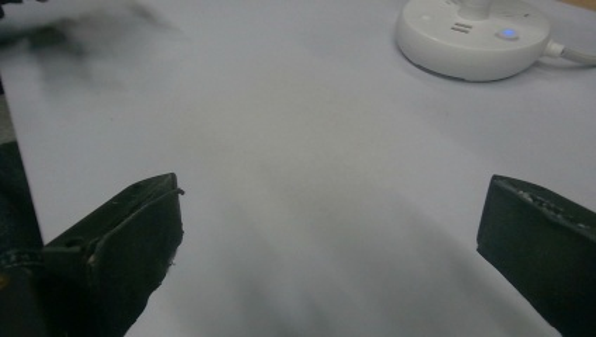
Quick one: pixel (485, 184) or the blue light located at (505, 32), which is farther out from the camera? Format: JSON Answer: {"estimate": "blue light located at (505, 32)"}
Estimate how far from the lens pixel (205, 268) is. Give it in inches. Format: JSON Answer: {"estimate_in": 6.1}
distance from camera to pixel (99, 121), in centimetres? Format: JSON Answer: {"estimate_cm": 23.2}
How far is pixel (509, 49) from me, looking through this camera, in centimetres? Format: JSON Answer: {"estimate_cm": 22.1}
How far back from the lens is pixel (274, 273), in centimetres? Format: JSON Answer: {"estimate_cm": 15.2}
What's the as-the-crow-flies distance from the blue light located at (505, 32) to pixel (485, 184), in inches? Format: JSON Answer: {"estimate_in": 5.2}
